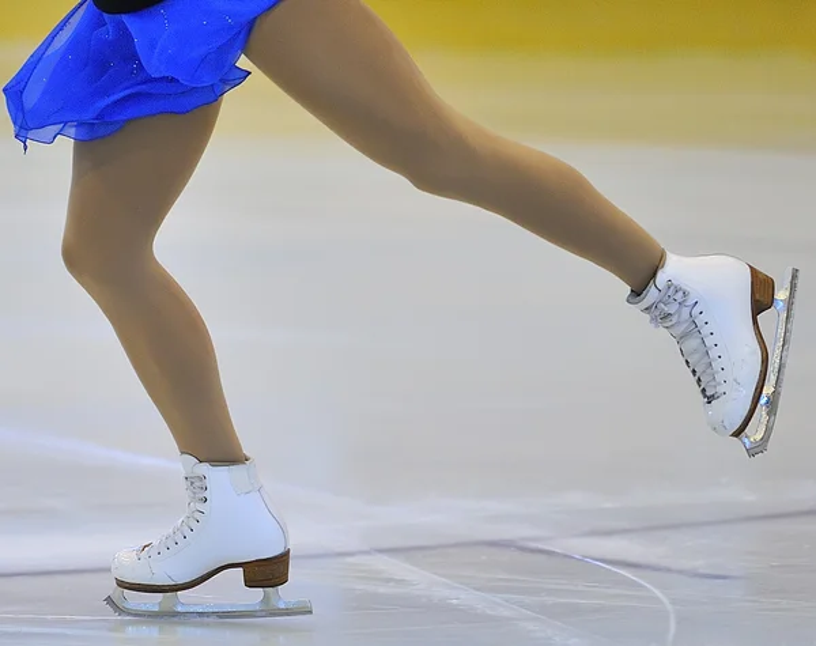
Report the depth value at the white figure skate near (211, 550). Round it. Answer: 2.9 metres
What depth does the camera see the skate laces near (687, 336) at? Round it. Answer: 2.9 metres
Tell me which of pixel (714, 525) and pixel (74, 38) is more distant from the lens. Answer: pixel (714, 525)
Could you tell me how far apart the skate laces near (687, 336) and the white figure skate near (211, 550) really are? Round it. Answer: 0.7 metres
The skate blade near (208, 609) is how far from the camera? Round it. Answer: 2.9 metres
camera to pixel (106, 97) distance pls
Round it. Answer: 2.7 metres
